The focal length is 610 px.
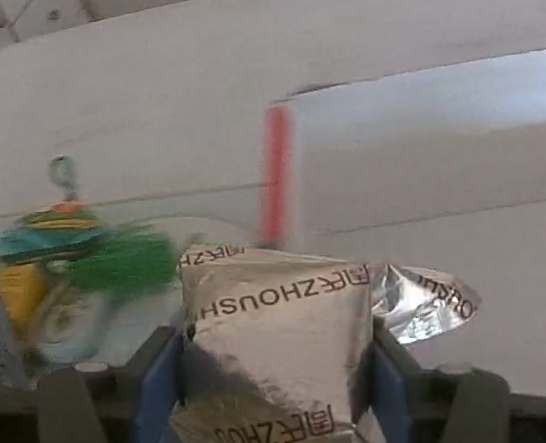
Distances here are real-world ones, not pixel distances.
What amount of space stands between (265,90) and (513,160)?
0.244 metres

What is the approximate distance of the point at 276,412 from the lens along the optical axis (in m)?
0.125

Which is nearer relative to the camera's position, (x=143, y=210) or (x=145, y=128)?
(x=143, y=210)

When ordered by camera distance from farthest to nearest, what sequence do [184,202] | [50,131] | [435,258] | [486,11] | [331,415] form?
1. [50,131]
2. [486,11]
3. [184,202]
4. [435,258]
5. [331,415]

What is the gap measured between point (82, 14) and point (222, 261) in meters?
1.398

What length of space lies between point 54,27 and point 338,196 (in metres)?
1.109

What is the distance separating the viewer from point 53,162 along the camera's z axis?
54.1 cm

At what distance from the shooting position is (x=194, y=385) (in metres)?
0.132

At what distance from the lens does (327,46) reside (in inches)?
21.09

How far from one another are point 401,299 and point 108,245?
307 mm

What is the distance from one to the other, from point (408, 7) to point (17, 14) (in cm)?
89.7

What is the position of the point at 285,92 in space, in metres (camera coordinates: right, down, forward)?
(0.010, -0.107, 0.509)

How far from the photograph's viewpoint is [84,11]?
1.397 m

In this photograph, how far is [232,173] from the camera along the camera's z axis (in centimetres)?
46.3

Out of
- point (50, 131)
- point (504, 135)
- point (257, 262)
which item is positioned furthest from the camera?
point (50, 131)

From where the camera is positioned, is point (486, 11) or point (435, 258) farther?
point (486, 11)

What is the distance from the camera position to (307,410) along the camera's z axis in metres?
0.123

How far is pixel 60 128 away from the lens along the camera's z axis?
22.63 inches

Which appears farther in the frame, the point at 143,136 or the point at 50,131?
the point at 50,131

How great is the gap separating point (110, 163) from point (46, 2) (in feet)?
2.971

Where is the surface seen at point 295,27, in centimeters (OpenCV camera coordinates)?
(2.1, -18.4, 57.1)

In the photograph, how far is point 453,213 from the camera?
1.229 feet

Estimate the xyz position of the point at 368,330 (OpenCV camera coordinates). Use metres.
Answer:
(0.021, 0.024, 0.132)
